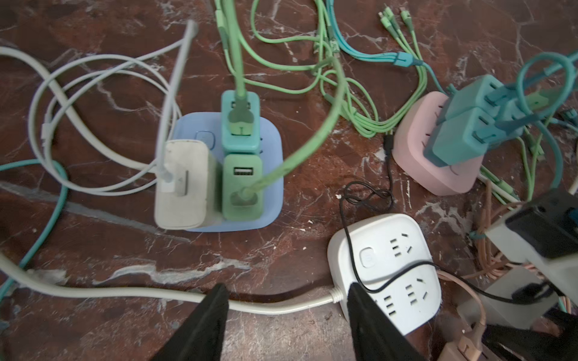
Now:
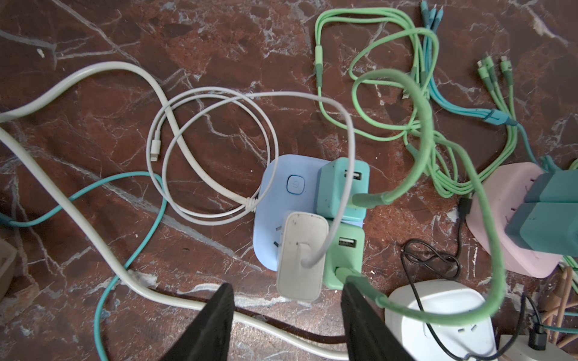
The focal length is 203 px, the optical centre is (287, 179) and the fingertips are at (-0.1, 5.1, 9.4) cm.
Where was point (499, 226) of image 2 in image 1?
[417, 151]
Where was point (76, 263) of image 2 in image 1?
out of view
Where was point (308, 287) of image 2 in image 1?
[190, 213]
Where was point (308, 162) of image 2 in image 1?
[215, 116]
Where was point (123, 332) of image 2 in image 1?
[28, 341]
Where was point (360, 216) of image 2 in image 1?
[254, 144]
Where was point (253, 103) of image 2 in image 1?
[147, 67]
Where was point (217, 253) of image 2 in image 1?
[137, 232]
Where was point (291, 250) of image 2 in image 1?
[168, 178]
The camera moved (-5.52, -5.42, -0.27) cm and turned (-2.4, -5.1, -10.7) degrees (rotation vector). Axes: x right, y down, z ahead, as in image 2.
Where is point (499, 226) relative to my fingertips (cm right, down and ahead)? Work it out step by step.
Same point in image 1: (417, 151)
Lens distortion: small, but non-square pixels can throw off triangulation
Depth by eye ≈ 21.1 cm
Right of the camera ≈ 22.1 cm
Down from the camera ≈ 4.6 cm
Offset = (right, down, depth) - fingertips = (22.1, 4.6, 21.1) - (-0.1, 5.1, 9.4) = (22.2, -0.5, 11.7) cm
Is that point where the fingertips would close? no
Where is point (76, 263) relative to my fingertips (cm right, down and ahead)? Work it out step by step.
Same point in image 1: out of view, so can't triangulate
Depth by eye ≈ 17.6 cm
Right of the camera ≈ -18.4 cm
Down from the camera ≈ 6.8 cm
Offset = (right, down, depth) - fingertips = (-18.4, 6.8, 17.6) - (-0.1, 5.1, 9.4) = (-18.3, 1.7, 8.2) cm
Is that point where the fingertips would close? no
